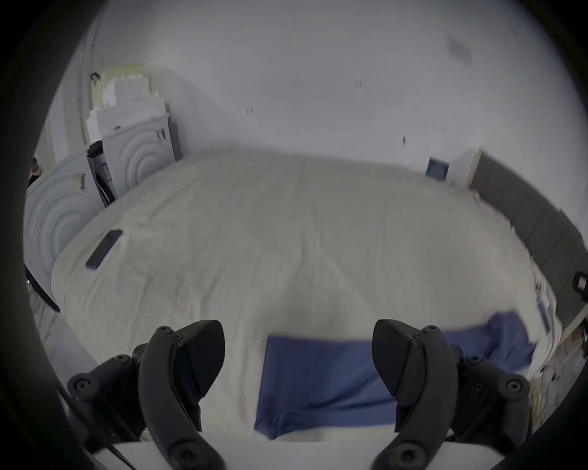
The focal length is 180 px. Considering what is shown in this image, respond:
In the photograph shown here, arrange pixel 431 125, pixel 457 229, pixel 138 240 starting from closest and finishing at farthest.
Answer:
pixel 138 240 < pixel 457 229 < pixel 431 125

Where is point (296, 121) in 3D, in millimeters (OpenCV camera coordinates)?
(11, -690, 958)

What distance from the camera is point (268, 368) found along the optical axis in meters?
0.208

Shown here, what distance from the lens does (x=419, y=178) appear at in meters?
0.816

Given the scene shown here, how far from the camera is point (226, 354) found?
21.8 cm

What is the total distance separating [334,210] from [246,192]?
29.0 cm

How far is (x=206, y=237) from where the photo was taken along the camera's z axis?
40.6 centimetres

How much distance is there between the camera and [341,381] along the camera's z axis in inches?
7.62

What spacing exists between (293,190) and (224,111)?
2.923 feet

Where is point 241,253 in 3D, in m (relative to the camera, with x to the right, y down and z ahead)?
(-0.112, 0.039, 0.375)

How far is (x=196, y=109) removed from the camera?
0.960 meters

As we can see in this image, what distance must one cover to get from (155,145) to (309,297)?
1.297m

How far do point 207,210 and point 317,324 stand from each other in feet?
1.407

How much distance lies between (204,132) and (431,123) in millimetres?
1523

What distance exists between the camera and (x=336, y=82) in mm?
769

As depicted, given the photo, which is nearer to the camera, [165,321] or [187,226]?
[165,321]

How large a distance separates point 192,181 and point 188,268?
484 mm

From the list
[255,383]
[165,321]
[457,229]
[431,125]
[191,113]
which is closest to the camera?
[255,383]

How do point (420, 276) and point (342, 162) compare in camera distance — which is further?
point (342, 162)

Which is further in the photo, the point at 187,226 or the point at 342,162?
the point at 342,162

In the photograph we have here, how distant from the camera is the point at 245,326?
10.09 inches

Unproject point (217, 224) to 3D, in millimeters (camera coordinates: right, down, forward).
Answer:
(-200, -29, 446)

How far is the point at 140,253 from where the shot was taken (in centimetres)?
35.3
